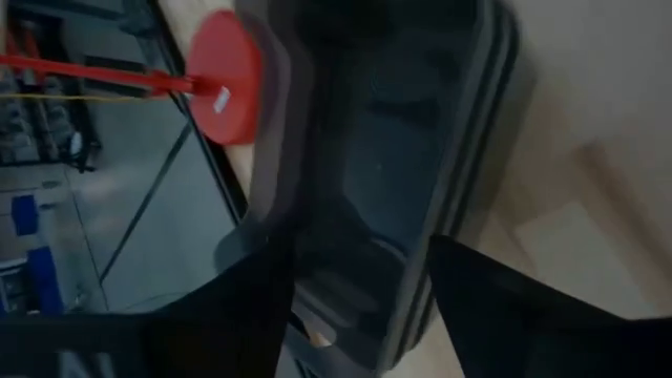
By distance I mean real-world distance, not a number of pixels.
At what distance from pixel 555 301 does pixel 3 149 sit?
452.5cm

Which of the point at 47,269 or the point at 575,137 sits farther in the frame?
the point at 47,269

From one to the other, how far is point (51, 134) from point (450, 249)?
4421mm

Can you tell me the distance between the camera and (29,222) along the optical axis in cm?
333.8

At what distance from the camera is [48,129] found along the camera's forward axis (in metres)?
3.359

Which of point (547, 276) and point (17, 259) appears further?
point (17, 259)

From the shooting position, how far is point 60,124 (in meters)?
3.410

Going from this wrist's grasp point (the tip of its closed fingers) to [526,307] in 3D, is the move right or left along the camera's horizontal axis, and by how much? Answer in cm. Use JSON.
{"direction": "right", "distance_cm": 2.5}

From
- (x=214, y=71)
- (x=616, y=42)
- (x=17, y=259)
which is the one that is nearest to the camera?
(x=616, y=42)

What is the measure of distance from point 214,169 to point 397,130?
0.833 feet

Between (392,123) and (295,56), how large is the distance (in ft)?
0.275

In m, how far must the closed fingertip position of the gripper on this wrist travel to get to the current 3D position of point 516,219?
0.144

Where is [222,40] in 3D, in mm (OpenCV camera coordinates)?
(-115, -150, 334)

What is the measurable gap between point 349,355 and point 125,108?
3073 millimetres

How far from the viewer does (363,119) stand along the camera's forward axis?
26.4 centimetres

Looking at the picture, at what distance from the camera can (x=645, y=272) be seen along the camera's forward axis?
0.578 ft

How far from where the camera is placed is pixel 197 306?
0.199ft

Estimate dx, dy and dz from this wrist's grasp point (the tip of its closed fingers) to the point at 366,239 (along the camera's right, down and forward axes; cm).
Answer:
(1.3, 2.0, 16.8)

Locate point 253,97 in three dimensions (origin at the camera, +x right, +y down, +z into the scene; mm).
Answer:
(-86, -96, 343)

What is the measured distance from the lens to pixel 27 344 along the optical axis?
0.108ft

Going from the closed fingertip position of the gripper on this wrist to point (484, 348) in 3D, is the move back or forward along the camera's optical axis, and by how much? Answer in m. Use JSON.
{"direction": "back", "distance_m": 0.034}

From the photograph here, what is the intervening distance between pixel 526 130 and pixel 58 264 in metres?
4.356

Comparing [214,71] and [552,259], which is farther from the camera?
[214,71]

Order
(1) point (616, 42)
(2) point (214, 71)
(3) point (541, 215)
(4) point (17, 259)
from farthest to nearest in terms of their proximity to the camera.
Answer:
(4) point (17, 259) → (2) point (214, 71) → (3) point (541, 215) → (1) point (616, 42)

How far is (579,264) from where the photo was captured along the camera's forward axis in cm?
19.4

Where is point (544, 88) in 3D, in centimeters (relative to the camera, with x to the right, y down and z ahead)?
(11.6, -5.8, 19.0)

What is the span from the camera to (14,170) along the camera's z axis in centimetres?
327.7
